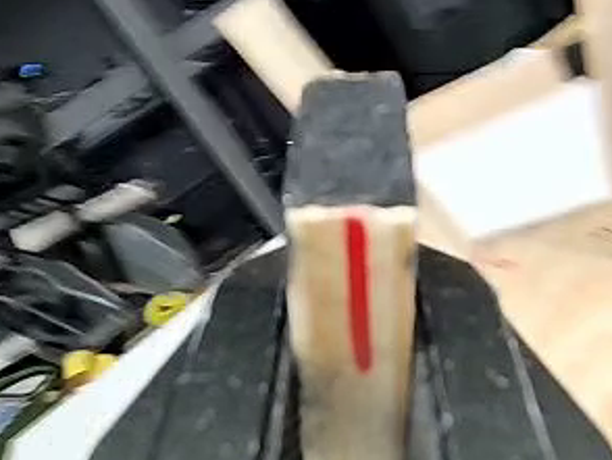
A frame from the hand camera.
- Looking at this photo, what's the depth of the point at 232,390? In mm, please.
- approx. 63 mm
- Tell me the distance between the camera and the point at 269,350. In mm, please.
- approx. 67 mm
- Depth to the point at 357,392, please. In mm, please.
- approx. 71 mm
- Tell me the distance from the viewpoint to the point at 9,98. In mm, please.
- approx. 320 mm
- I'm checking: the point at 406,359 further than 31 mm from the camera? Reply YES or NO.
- YES
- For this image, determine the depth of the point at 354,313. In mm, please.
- approx. 65 mm
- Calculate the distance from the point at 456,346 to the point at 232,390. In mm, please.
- approx. 24 mm
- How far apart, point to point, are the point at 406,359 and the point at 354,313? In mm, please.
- approx. 9 mm
